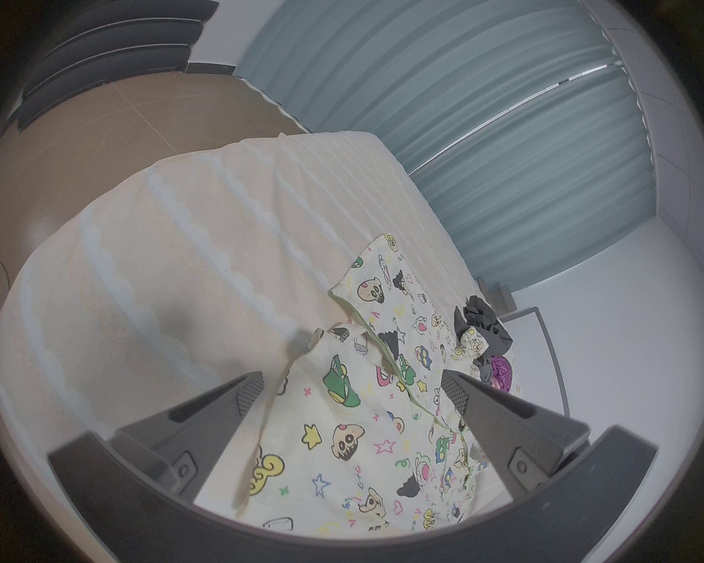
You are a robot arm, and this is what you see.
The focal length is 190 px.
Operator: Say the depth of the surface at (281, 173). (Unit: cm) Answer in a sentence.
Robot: The surface at (281, 173) sits about 24.6 cm away.
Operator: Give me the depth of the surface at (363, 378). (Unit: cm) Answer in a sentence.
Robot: Its depth is about 17.9 cm.
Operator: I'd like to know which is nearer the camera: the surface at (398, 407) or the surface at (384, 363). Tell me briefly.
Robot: Closer: the surface at (398, 407)
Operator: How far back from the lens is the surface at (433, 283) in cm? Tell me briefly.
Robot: 51.3 cm.
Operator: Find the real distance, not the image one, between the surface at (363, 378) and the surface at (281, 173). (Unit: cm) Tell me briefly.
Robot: Somewhere around 28.8 cm.
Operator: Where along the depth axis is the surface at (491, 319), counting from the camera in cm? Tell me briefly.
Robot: Approximately 62.0 cm.
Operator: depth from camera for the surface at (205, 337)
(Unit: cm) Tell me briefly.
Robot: 11.3 cm.
